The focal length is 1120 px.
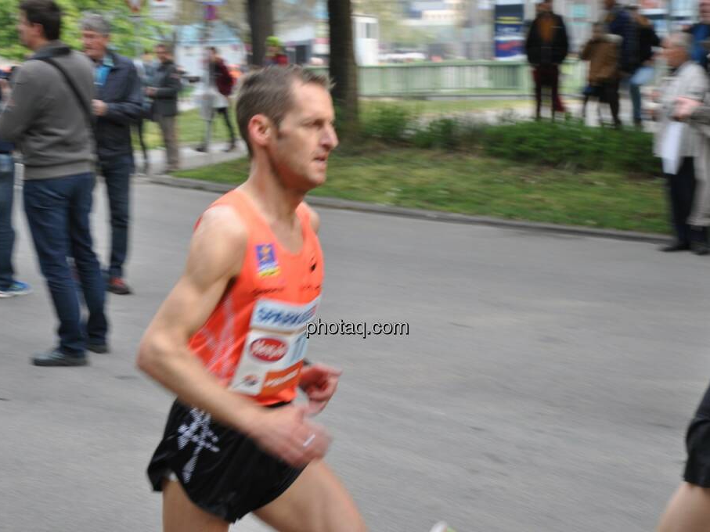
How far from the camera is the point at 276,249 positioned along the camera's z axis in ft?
8.64

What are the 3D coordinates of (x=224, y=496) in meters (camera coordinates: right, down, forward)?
(-0.31, 0.55, 2.67)

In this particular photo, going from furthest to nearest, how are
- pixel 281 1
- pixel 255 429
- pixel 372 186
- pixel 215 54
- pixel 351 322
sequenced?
pixel 281 1
pixel 215 54
pixel 372 186
pixel 351 322
pixel 255 429

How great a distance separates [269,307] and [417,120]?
48.2 feet

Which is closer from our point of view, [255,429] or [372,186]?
[255,429]

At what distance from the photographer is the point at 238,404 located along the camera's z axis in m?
2.44

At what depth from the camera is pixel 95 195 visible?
13.8 metres

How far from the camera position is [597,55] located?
652 inches

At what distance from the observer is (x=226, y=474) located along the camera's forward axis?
8.76 feet

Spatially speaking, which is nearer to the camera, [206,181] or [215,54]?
[206,181]

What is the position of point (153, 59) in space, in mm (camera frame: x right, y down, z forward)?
(-4209, -4299, 23478)

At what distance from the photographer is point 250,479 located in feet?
8.81

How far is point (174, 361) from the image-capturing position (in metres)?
2.43

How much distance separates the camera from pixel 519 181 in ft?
46.0

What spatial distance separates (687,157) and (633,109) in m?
6.69

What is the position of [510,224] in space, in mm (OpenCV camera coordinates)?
(1642, -441, 11837)

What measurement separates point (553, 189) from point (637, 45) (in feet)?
12.5

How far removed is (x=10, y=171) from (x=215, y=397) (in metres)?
6.12

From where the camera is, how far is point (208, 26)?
86.3 ft

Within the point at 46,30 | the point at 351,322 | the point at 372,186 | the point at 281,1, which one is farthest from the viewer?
the point at 281,1

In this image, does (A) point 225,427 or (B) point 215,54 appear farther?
(B) point 215,54

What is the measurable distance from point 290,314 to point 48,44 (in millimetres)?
4160

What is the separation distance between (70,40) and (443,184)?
1104 cm
